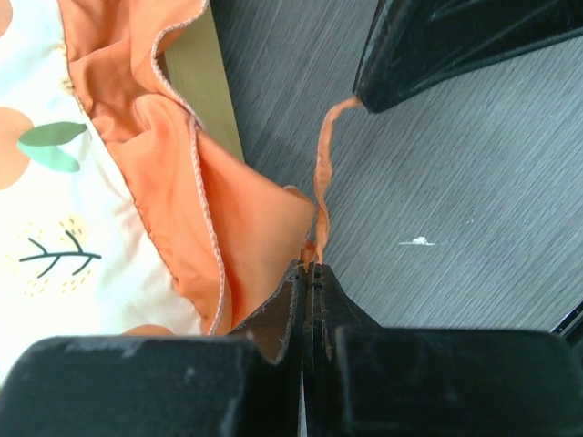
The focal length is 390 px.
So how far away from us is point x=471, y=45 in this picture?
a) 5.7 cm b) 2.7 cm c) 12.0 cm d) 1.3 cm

c) 12.0 cm

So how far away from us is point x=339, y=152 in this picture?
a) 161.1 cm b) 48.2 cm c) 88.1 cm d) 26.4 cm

d) 26.4 cm

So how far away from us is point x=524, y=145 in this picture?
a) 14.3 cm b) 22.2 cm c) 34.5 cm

b) 22.2 cm

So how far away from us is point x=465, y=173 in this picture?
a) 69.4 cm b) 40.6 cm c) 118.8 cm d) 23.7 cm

d) 23.7 cm

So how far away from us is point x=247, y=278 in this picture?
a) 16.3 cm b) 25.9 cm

a) 16.3 cm

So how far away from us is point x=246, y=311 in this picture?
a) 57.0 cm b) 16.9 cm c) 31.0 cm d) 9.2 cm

b) 16.9 cm

